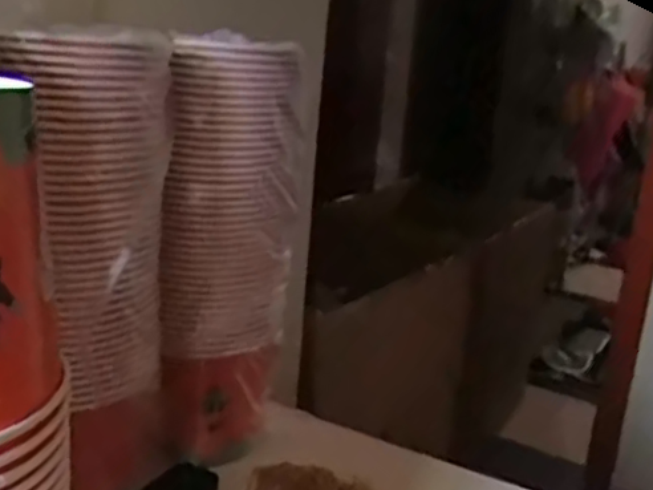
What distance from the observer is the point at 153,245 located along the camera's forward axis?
65.5 cm

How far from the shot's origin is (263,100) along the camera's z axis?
0.699 meters

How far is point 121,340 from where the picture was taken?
0.645 metres

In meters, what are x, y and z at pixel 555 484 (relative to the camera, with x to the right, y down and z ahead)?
(0.614, 0.642, 2.127)

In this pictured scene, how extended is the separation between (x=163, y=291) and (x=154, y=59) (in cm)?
22.5

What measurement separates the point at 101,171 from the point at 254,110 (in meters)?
0.169

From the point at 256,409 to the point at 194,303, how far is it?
0.148m

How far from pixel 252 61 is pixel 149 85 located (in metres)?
0.124

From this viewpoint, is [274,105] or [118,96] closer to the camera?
[118,96]

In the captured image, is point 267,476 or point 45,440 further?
point 267,476

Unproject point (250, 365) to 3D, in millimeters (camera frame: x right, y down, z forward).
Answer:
(-78, 122, 786)

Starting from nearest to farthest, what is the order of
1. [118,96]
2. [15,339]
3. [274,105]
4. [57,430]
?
[15,339], [57,430], [118,96], [274,105]

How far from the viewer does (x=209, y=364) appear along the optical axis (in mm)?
755

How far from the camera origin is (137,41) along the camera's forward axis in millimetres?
582

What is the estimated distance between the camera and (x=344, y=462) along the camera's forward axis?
93.2cm

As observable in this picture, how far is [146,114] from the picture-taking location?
23.18 inches

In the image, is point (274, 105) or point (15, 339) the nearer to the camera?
point (15, 339)

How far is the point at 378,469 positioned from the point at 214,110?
0.469 meters

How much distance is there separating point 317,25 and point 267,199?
0.395 meters

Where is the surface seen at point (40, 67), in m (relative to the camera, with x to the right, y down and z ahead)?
(-0.206, -0.128, 0.551)

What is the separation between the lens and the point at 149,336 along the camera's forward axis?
0.694 m

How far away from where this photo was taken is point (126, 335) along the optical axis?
25.60 inches

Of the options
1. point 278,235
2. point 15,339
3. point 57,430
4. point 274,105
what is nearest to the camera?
point 15,339
